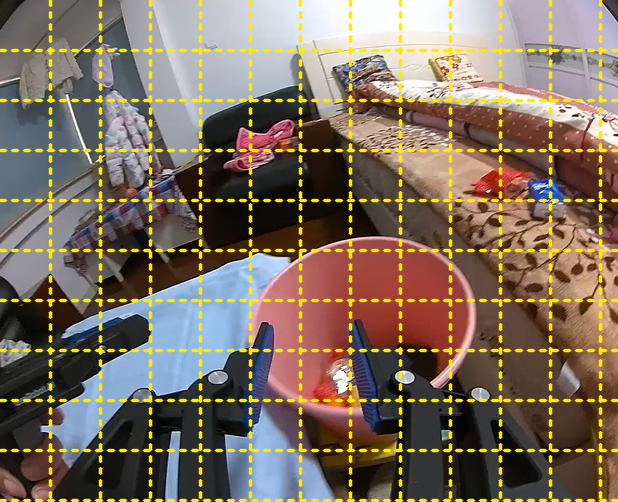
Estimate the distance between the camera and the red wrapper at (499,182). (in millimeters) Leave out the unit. 325
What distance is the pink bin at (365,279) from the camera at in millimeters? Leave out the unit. 337
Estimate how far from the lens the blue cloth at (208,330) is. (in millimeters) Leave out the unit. 319
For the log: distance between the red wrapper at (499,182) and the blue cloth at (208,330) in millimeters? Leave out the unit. 492
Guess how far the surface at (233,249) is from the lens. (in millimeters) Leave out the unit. 1509
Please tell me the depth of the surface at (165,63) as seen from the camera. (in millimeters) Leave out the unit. 1367
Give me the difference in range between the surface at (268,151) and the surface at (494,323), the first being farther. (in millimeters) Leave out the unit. 1199
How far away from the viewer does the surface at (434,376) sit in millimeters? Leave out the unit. 278
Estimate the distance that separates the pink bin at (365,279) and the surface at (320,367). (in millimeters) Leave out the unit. 143
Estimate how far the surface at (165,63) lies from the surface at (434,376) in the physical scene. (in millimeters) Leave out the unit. 2302
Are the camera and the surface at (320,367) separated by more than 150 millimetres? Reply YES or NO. YES
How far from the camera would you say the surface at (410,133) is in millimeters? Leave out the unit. 773
